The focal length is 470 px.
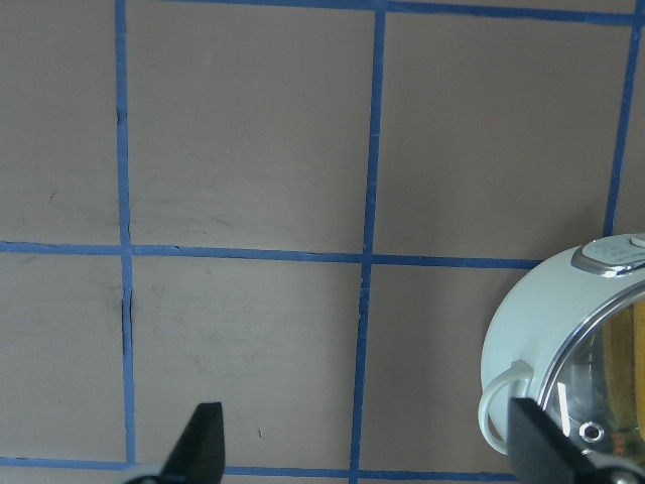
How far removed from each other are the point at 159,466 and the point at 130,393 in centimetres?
8.8

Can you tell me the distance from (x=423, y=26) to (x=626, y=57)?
196mm

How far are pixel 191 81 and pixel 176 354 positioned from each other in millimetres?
272

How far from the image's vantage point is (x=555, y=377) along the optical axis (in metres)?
0.350

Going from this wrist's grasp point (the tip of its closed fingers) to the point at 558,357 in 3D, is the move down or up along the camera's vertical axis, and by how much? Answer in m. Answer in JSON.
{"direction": "down", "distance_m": 0.028}

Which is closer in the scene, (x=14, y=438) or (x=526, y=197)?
(x=526, y=197)

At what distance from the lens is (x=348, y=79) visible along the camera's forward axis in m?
0.440

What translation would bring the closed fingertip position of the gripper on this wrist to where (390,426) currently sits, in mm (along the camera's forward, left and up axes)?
(337, -56, -139)

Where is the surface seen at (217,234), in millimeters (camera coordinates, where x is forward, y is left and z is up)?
(461, 109, 7)

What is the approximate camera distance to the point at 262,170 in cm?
45.2

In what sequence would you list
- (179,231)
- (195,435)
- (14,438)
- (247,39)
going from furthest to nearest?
1. (14,438)
2. (179,231)
3. (247,39)
4. (195,435)

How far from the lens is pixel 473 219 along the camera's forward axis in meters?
0.463

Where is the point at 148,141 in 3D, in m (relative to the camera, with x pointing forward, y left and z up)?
(0.446, 0.171, 0.095)

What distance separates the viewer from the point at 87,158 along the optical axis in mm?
448

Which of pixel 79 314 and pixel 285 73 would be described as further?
pixel 79 314

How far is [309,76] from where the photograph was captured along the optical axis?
43.9 cm

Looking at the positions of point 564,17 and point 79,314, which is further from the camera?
point 79,314

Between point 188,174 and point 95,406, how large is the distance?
0.869ft

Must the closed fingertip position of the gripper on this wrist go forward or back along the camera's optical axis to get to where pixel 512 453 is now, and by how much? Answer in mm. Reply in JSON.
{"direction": "back", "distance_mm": 18}

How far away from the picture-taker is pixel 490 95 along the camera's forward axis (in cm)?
44.4

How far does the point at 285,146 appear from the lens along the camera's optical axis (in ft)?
1.473

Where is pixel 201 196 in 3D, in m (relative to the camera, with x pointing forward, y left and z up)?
(0.455, 0.123, 0.044)

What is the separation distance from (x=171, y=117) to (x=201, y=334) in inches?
8.52

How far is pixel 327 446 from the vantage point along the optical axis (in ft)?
1.640

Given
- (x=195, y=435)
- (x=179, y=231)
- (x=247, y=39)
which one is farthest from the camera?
(x=179, y=231)

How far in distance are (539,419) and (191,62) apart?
41.8 cm

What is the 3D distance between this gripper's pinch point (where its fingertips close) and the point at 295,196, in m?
0.316
